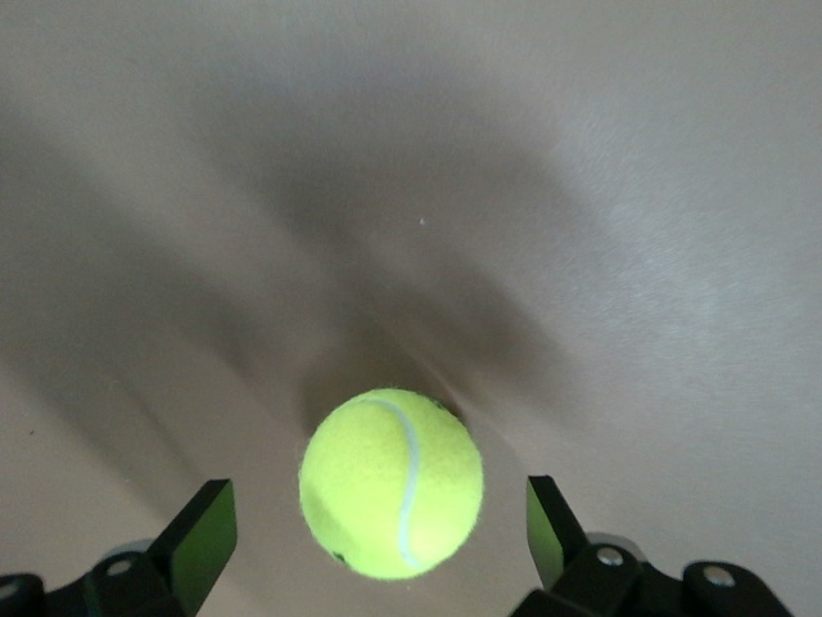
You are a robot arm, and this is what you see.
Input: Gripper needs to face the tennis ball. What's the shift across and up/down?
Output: Jog 0.004 metres to the right and 0.011 metres up.
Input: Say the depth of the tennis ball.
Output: 0.158 metres or so.
